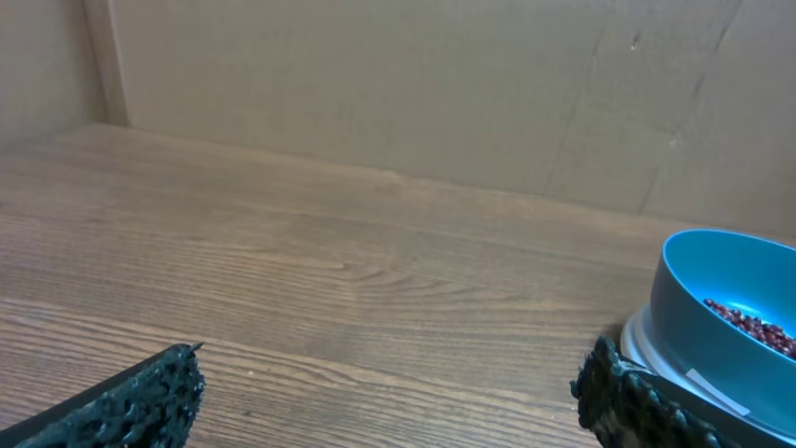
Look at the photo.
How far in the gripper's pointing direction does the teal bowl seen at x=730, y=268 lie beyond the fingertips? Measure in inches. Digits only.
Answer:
8.7
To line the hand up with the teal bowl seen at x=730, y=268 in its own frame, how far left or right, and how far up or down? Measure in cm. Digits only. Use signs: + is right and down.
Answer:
28.2, 11.0
